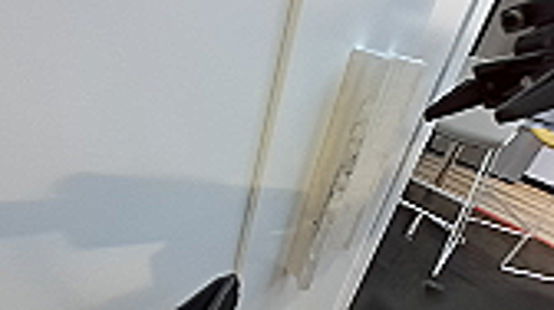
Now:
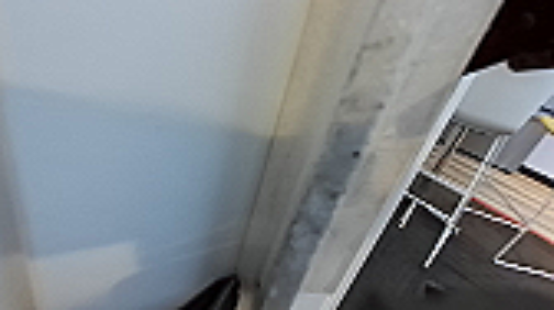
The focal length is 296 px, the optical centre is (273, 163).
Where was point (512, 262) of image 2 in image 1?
[522, 268]
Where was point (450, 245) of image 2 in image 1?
[457, 255]
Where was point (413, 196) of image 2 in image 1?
[418, 209]
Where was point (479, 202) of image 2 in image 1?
[483, 212]
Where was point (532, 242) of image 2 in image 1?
[538, 248]
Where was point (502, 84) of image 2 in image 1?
hidden
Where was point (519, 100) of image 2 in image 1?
hidden
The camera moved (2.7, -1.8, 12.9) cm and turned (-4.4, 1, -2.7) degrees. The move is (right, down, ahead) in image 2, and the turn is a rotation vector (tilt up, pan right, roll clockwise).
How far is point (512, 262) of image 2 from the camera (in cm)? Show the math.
Match in image 1: (522, 268)
Lens distortion: small
Corrected for the turn = (522, 268) rotated by (4.4, -1, 2.7) degrees = (503, 253)
Parallax in x = 503 - 512 = -9 px, too small to triangulate
Estimated depth ≈ 178.9 cm
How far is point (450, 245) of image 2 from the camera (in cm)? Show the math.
Match in image 1: (457, 255)
Lens distortion: small
Corrected for the turn = (457, 255) rotated by (4.4, -1, 2.7) degrees = (442, 238)
Parallax in x = 442 - 450 = -8 px, too small to triangulate
Estimated depth ≈ 182.5 cm
